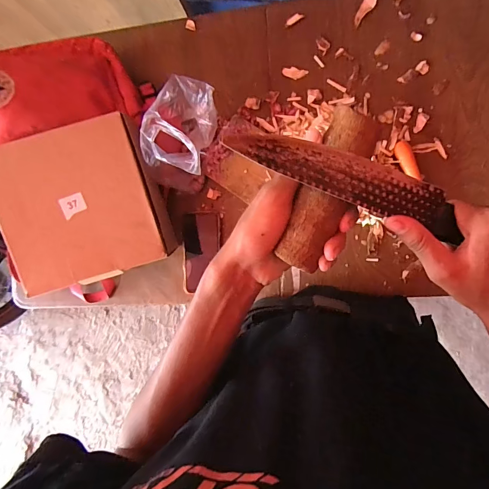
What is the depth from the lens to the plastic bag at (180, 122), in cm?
58.8
